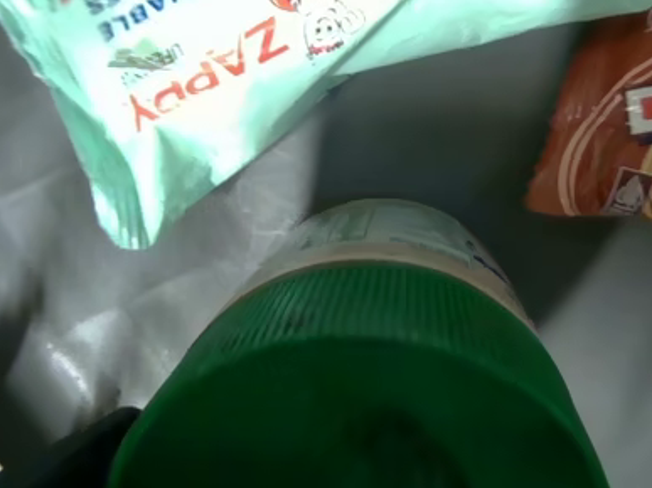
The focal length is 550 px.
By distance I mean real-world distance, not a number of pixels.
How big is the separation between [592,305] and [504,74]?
0.212 feet

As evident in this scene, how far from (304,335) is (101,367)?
12.0 cm

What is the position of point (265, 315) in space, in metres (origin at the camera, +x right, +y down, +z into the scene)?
(-0.007, 0.009, 0.071)

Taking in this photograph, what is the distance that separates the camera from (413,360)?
6.2 cm

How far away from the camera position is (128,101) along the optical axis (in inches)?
4.23

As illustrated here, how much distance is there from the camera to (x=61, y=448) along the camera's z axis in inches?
3.37

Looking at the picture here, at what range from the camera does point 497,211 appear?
5.37 inches

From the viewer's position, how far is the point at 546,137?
130 millimetres

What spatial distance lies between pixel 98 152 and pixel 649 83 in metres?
0.12

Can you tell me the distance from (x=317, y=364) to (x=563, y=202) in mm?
81

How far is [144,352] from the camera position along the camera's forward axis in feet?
0.53

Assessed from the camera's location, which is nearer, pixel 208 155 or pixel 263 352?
pixel 263 352

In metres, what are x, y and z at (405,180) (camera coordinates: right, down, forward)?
(0.020, -0.016, 0.139)

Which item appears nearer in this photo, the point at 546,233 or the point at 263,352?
the point at 263,352

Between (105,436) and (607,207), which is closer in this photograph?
(105,436)

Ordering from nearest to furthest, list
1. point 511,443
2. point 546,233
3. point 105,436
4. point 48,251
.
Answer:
point 511,443
point 105,436
point 546,233
point 48,251

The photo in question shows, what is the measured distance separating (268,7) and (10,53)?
77 mm

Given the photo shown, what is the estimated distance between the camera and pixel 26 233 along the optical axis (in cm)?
15.6

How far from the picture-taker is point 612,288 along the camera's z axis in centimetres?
13.6

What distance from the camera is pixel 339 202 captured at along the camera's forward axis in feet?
0.47

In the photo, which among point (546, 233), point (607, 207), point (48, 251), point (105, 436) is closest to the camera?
point (105, 436)

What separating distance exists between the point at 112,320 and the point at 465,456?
122 millimetres

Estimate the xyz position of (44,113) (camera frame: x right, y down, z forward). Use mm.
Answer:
(-69, -32, 146)
